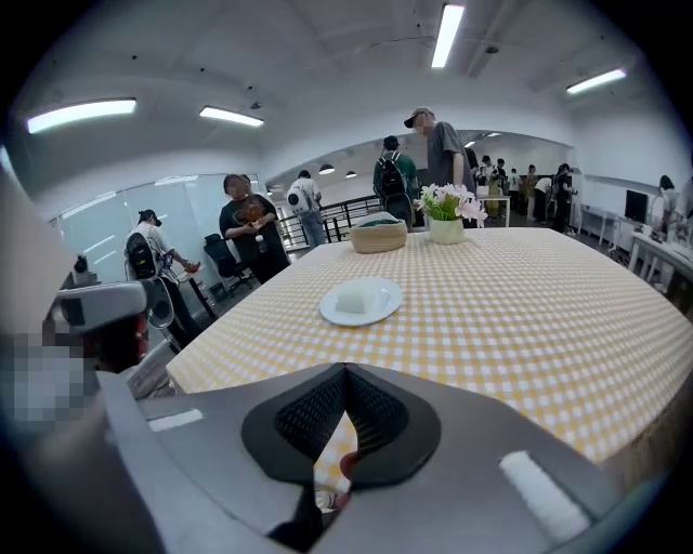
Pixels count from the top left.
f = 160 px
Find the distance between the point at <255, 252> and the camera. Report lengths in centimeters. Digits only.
151.3

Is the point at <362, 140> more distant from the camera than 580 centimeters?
no

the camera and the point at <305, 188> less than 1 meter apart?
no

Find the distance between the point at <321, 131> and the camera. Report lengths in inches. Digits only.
111.3

